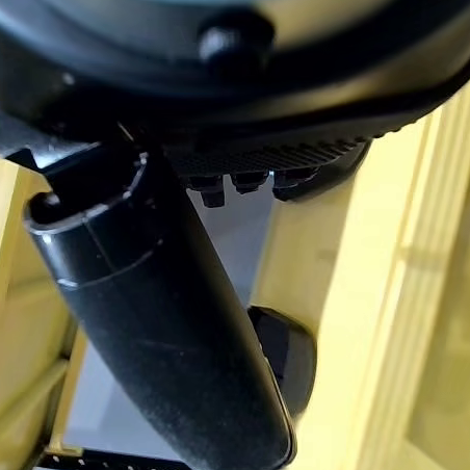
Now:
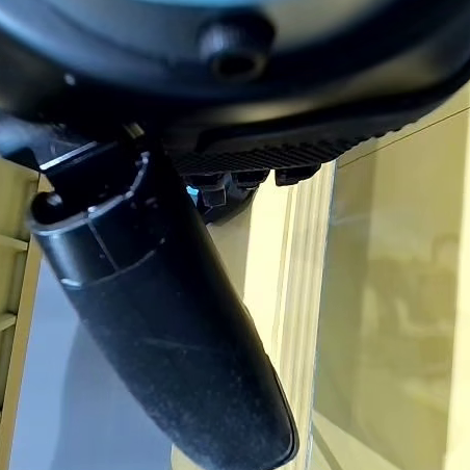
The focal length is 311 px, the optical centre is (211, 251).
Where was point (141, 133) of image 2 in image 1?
on the gripper
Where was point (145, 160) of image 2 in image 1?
on the gripper
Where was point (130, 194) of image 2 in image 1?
on the gripper
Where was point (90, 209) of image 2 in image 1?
on the gripper
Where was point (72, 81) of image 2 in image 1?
on the gripper
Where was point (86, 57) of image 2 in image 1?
on the gripper
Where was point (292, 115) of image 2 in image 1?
on the gripper
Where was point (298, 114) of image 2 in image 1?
on the gripper
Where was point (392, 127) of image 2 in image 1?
on the gripper
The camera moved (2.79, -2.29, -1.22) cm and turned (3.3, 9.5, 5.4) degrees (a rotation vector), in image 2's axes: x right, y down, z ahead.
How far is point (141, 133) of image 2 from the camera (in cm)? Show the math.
Same point in image 1: it moves with the camera, so can't triangulate
Depth ≈ 5.6 cm
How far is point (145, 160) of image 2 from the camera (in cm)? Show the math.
Same point in image 1: it moves with the camera, so can't triangulate
Depth ≈ 5.4 cm
